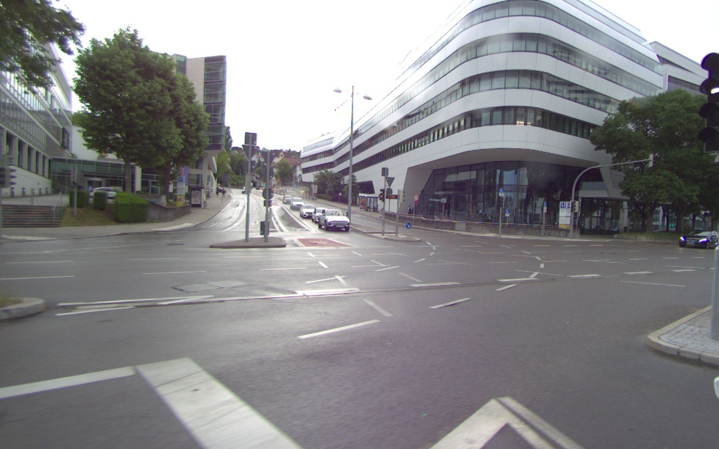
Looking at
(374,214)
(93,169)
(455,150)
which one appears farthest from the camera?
(93,169)

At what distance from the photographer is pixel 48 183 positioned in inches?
2477

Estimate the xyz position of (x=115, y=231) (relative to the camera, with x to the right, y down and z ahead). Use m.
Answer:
(-14.85, 0.43, 23.62)

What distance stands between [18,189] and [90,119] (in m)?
21.2

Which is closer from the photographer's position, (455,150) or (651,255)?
(651,255)

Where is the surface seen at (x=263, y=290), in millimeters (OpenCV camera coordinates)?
(-2169, 1425, 8804)

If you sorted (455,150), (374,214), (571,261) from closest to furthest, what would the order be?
(571,261)
(455,150)
(374,214)

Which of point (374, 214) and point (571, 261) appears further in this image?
point (374, 214)

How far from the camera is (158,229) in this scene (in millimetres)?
27313

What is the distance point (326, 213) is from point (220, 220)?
38.2ft

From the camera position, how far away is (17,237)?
19.0m

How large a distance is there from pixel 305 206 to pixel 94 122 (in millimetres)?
21478

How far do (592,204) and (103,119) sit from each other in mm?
68586

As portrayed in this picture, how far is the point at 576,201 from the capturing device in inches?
1378

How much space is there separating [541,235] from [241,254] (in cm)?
2690

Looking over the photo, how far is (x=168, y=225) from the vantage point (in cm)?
2989

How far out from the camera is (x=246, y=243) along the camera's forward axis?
18.1 m

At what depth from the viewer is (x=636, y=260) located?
1720 centimetres

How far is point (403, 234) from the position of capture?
26.2 m

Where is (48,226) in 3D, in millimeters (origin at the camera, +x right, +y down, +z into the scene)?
(-19430, 130, 24195)

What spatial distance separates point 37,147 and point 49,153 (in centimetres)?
1073

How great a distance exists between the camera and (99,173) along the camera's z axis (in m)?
66.7
